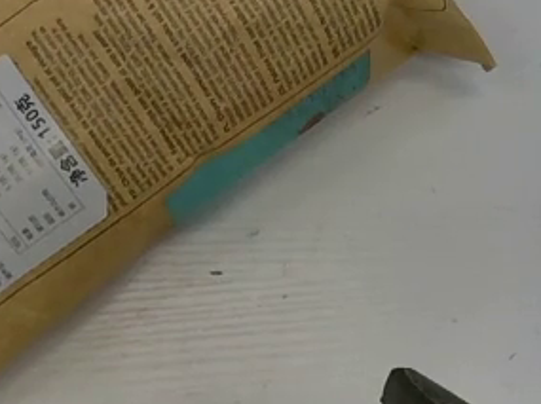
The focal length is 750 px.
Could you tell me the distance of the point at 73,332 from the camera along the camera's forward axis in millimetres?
277

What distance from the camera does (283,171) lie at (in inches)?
11.87

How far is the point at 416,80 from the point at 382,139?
29 millimetres

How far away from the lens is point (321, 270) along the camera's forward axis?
0.963ft

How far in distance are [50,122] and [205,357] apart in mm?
106

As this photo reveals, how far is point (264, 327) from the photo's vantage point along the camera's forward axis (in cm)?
28.6

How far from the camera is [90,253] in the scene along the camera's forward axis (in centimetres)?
24.4

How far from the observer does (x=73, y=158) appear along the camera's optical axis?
9.33 inches

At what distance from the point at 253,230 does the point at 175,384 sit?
67 millimetres

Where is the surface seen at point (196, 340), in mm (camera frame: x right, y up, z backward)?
(-29, -53, -282)

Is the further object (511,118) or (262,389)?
(511,118)

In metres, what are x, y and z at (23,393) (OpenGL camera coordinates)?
(-0.094, -0.072, -0.270)

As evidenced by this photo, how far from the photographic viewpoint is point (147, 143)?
24.2 centimetres

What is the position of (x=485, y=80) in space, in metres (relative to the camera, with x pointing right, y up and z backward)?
(0.087, 0.049, -0.320)

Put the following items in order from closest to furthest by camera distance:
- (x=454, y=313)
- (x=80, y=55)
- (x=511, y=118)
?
1. (x=80, y=55)
2. (x=454, y=313)
3. (x=511, y=118)

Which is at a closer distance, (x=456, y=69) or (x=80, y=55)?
(x=80, y=55)

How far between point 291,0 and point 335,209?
0.087 m

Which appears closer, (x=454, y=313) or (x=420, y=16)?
(x=420, y=16)

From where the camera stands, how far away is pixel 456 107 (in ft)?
1.036

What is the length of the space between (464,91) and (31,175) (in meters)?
0.179

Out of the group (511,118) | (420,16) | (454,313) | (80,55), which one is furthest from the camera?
(511,118)

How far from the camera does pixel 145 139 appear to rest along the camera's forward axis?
0.242 meters

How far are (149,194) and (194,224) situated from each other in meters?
0.050
